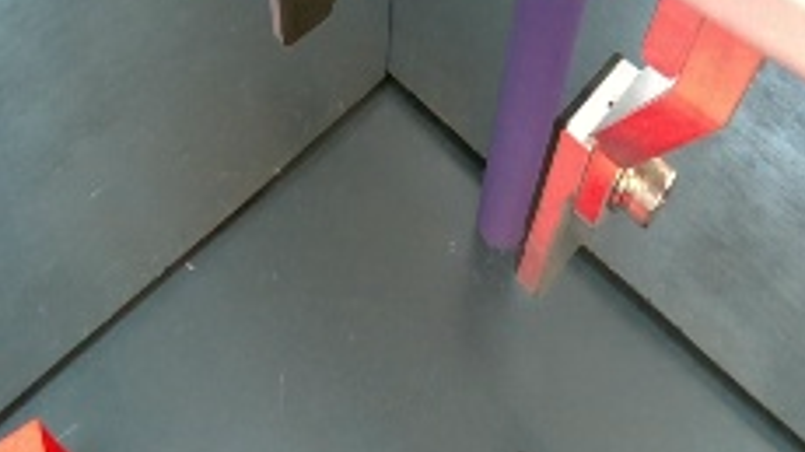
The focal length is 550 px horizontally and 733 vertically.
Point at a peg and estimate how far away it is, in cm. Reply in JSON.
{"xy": [537, 96], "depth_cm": 27.2}
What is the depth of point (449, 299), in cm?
33.4
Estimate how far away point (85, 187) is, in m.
0.310
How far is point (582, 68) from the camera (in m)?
0.341
